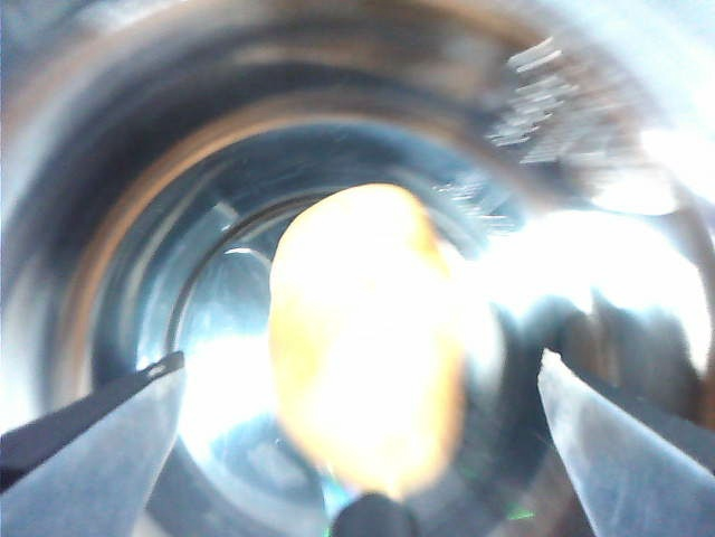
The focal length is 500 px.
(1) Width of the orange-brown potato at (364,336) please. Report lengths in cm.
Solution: approx. 5.7 cm
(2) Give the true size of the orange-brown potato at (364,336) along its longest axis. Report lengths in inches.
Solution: approx. 3.4 in
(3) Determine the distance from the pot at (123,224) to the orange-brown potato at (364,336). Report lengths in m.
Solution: approx. 0.101 m
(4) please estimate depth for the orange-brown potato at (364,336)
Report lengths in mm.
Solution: approx. 136 mm
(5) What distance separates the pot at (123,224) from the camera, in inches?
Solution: approx. 7.0 in
